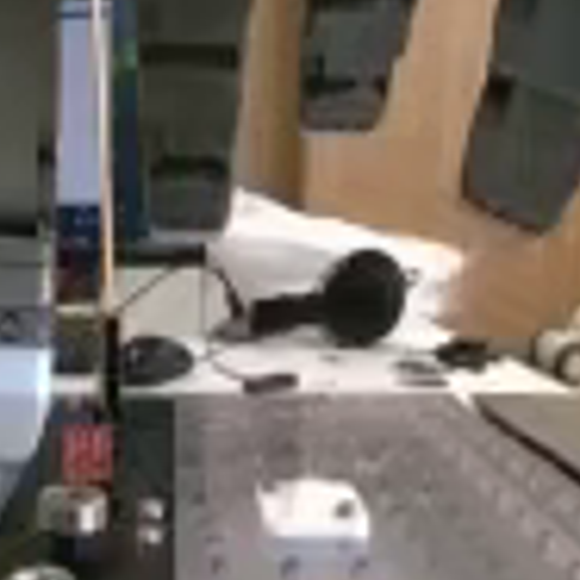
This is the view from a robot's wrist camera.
How far away does point <402, 564> sit from the point where this was shot?
0.30 m.

Quick one: depth of point <420, 121>?
2.83 m.

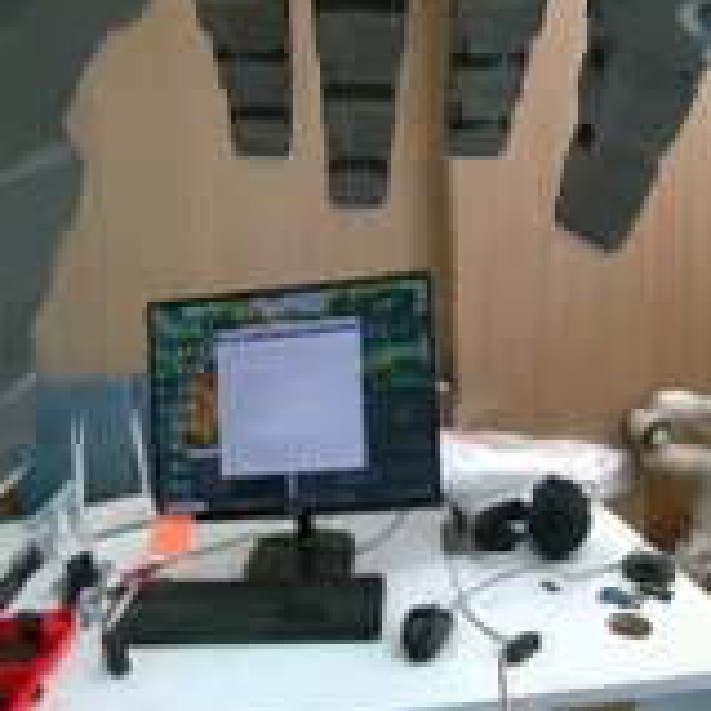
How far away does the monitor at <295, 411> sit from the point where this was shot?
1.15 m.

Quick one: depth of point <659, 375>?
2.93 m.

